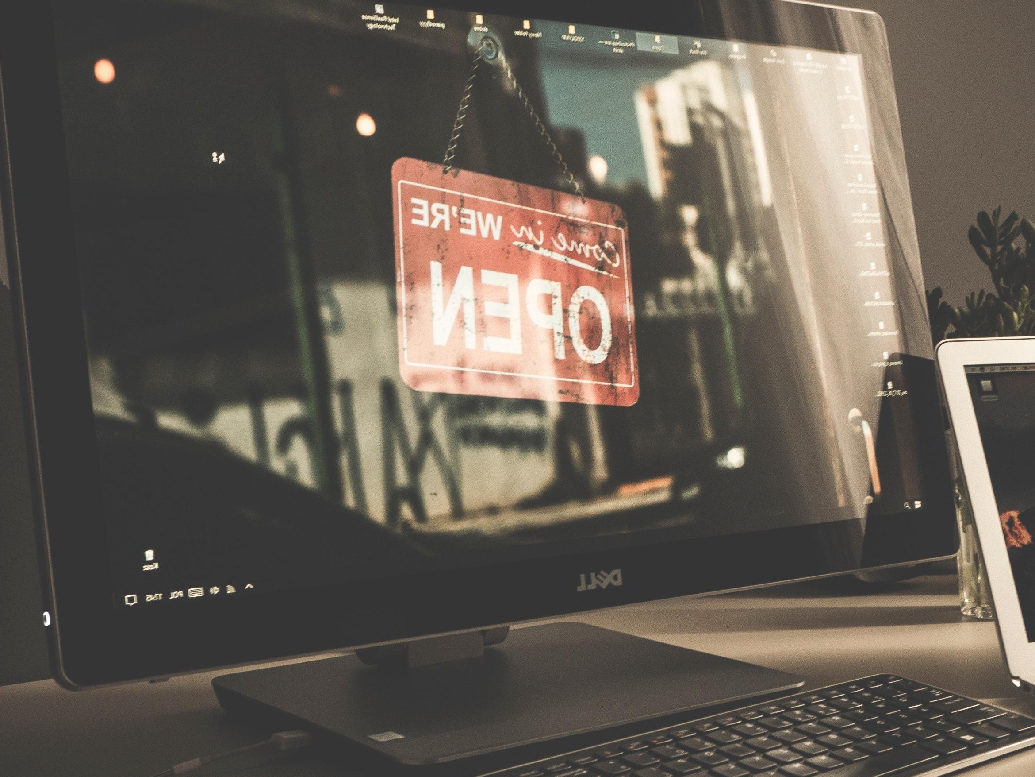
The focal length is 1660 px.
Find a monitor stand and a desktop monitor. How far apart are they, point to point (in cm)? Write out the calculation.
Monitor stand: pixel (498, 696), depth ~ 100.1 cm
Desktop monitor: pixel (442, 298), depth ~ 99.7 cm
Difference in the image plane ~ 24.1 cm
Depth difference = 100.1 - 99.7 = 0.4 cm
Straight-line distance = sqrt(difference in the image plane**2 + depth difference**2) = sqrt(24.1**2 + 0.4**2) = 24.1 cm
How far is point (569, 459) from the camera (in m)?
1.037
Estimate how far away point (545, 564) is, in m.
1.017
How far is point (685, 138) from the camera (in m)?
1.108
